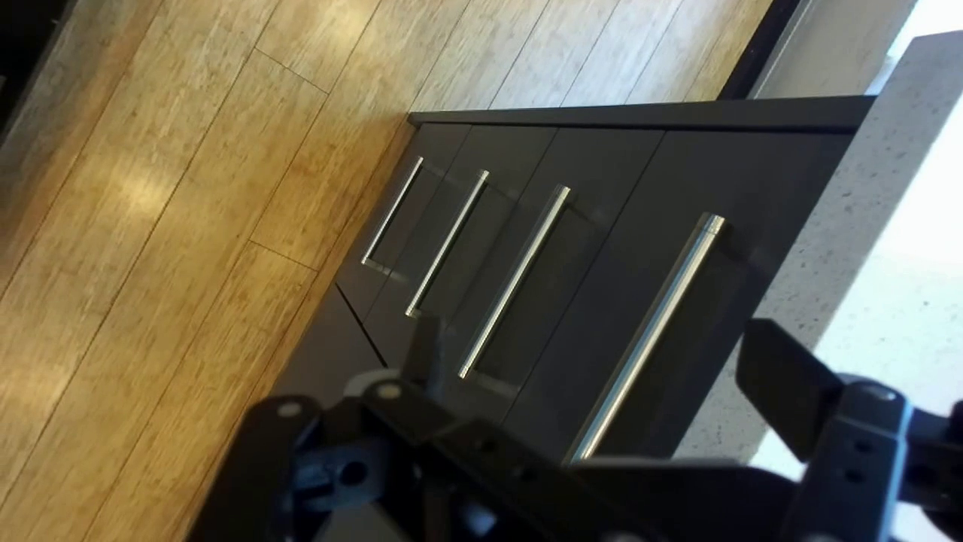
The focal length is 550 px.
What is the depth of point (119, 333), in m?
0.932
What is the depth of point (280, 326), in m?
1.040
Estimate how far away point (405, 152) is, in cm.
105.1
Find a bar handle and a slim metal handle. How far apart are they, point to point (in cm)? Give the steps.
Bar handle: at (419, 294), depth ≈ 58.0 cm
Slim metal handle: at (560, 196), depth ≈ 43.7 cm
Difference in the image plane ≈ 15.3 cm
Depth difference = 58.0 − 43.7 = 14.3 cm
Distance = √(difference in the image plane² + depth difference²) = √(15.3² + 14.3²) = 20.9 cm
